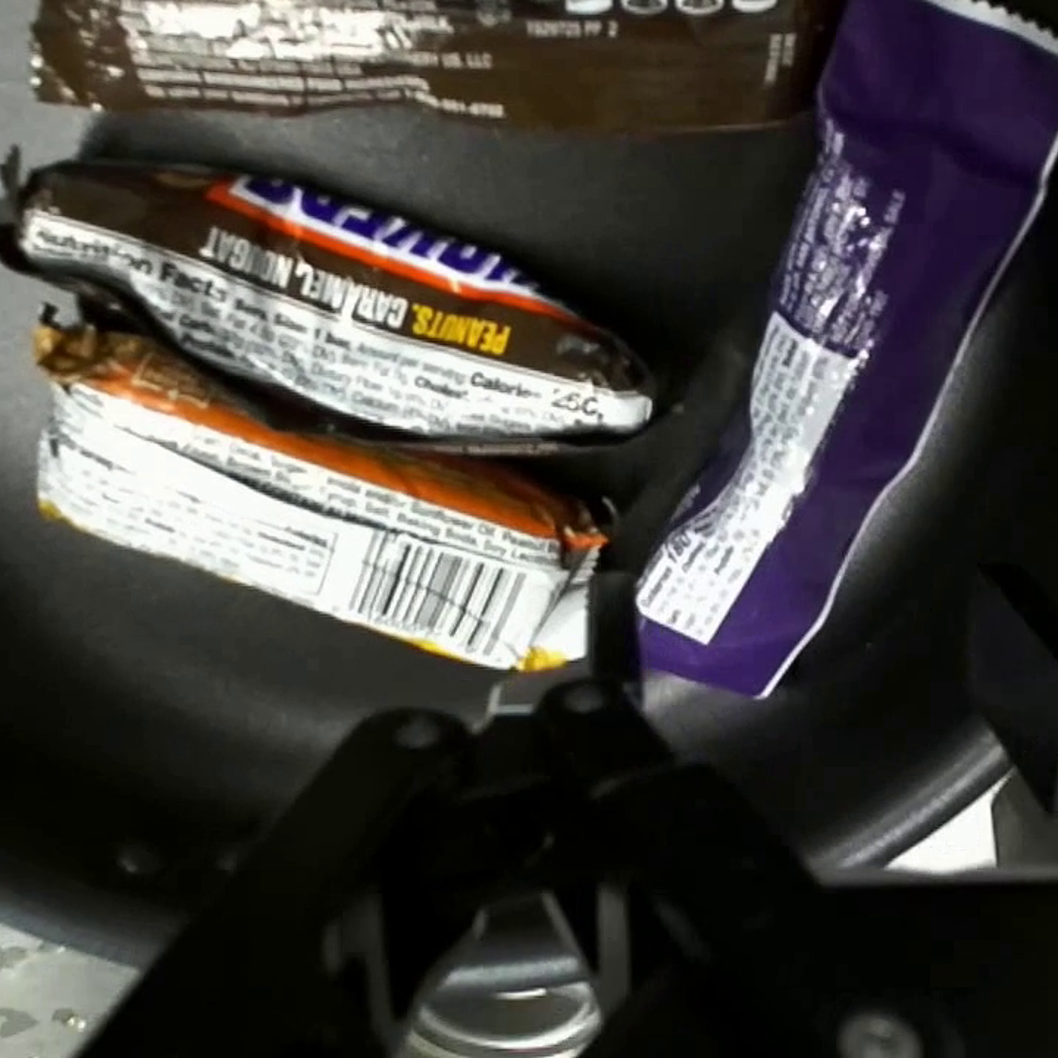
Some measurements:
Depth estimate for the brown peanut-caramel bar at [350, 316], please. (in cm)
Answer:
19.9 centimeters
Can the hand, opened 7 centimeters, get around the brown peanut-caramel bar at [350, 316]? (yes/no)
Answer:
yes
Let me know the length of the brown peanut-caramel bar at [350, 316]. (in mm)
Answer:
110 millimeters
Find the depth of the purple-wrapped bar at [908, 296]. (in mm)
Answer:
179 millimeters
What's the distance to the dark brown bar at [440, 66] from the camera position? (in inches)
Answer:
6.5 inches
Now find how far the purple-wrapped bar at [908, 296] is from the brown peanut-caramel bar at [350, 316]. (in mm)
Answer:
100 millimeters
